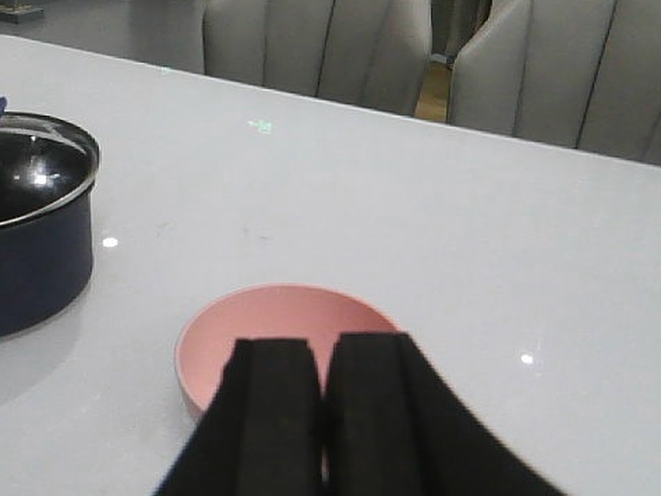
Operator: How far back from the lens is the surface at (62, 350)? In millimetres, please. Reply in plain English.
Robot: The surface at (62, 350) appears at a camera distance of 459 millimetres.
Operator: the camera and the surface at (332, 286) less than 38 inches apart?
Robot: yes
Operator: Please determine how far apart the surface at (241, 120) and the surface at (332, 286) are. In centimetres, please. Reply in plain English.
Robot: Measured point to point, the surface at (241, 120) and the surface at (332, 286) are 37.5 centimetres apart.
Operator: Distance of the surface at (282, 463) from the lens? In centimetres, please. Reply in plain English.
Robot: The distance from the camera to the surface at (282, 463) is 8.2 centimetres.
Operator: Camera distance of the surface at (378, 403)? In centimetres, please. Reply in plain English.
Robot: The camera sees the surface at (378, 403) at a depth of 9.5 centimetres.
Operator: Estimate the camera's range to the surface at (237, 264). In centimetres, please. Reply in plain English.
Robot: The camera is separated from the surface at (237, 264) by 57.3 centimetres.
